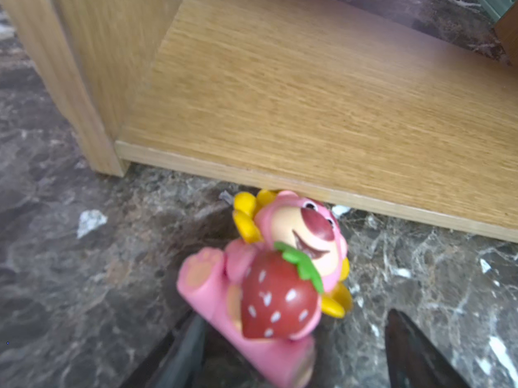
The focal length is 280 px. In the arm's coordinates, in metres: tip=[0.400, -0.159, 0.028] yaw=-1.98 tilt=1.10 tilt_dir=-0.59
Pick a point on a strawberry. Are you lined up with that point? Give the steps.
Strawberry: at (271, 278)
Spot straight below the gripper: (295, 325)
Error right in the picture ≈ -0.016 m
Error up in the picture ≈ 0.007 m
Picture right, in the arm's axes = (cos(yaw), sin(yaw)) = (cos(-1.98), sin(-1.98)) = (-0.398, -0.917)
Picture up, in the arm's axes = (-sin(yaw), cos(yaw)) = (0.917, -0.398)
Move = error right · picture right + error up · picture up = -0.016 · (-0.398, -0.917) + 0.007 · (0.917, -0.398) = (0.013, 0.012) m
Goal = tip + move = (0.400, -0.159) + (0.013, 0.012) = (0.413, -0.147) m
Distance to move = √(0.013² + 0.012²) = 0.018 m
Lined up (within 0.02 m)? 0.018 < 0.02, so yes
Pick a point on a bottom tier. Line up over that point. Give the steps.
Bottom tier: at (335, 94)
Spot straight below the gripper: (295, 325)
Error right in the picture ≈ 0.020 m
Error up in the picture ≈ 0.105 m
Picture right, in the arm's axes = (cos(yaw), sin(yaw)) = (cos(-1.98), sin(-1.98)) = (-0.398, -0.917)
Picture up, in the arm's axes = (-sin(yaw), cos(yaw)) = (0.917, -0.398)
Move = error right · picture right + error up · picture up = 0.020 · (-0.398, -0.917) + 0.105 · (0.917, -0.398) = (0.088, -0.060) m
Goal = tip + move = (0.400, -0.159) + (0.088, -0.060) = (0.488, -0.219) m
Distance to move = √(0.088² + (-0.060)²) = 0.107 m
Lined up to begin with (within 0.02 m)? 0.107 ≥ 0.02, so no
